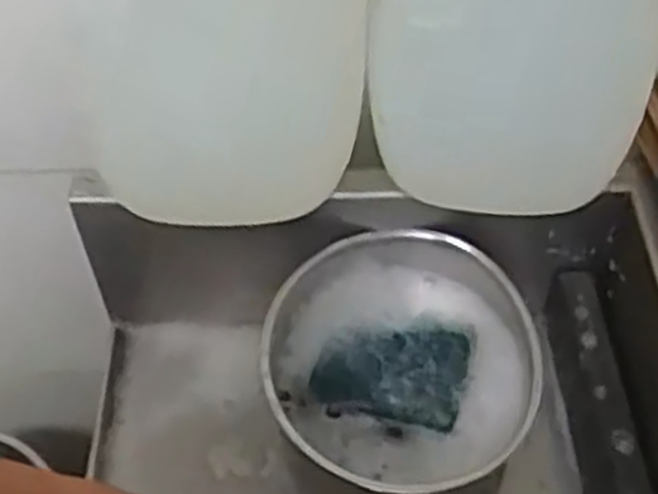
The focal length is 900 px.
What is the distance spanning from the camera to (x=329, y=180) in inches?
26.00

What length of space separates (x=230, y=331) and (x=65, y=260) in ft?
0.900

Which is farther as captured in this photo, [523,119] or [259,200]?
[259,200]

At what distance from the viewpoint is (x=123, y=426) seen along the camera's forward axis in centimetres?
65.6

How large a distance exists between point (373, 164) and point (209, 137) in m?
0.131

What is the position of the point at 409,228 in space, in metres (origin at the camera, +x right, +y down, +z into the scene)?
(0.055, -0.013, 0.614)

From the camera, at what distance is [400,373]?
0.594 meters

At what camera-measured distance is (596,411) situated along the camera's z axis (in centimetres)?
60.3

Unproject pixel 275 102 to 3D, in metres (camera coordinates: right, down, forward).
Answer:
(-0.036, -0.098, 0.612)

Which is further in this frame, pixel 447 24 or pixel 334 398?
pixel 334 398

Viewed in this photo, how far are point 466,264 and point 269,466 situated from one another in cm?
19.4

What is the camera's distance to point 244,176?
69.2cm

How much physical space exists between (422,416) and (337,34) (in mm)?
243

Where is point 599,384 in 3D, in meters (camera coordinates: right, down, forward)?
(0.182, 0.093, 0.606)

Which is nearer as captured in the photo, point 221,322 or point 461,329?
point 461,329

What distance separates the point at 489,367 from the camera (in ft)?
1.938

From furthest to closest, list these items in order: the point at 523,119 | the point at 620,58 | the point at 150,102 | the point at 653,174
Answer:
the point at 150,102 → the point at 653,174 → the point at 523,119 → the point at 620,58

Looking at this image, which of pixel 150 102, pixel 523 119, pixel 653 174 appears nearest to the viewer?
pixel 523 119

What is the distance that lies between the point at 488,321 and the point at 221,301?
21.0 cm

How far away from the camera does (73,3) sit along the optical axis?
616 mm

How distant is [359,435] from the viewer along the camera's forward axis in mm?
581

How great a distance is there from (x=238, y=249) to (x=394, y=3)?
251 mm

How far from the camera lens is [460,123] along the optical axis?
0.562 m
